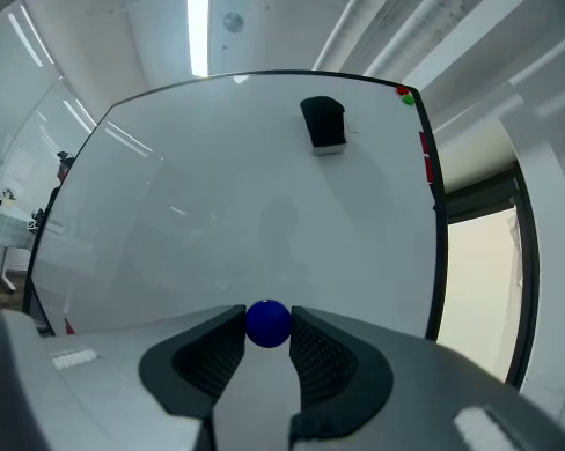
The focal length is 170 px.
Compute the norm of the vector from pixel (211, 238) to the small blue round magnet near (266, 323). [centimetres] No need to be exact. 18 cm.
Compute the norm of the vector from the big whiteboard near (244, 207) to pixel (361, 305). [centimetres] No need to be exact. 21 cm.
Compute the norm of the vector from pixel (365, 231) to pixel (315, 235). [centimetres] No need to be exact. 7 cm.
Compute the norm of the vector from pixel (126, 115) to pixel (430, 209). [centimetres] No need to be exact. 91 cm.
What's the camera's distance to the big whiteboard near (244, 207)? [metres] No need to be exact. 0.26 m.
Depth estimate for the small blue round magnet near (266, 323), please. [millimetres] 100 mm.
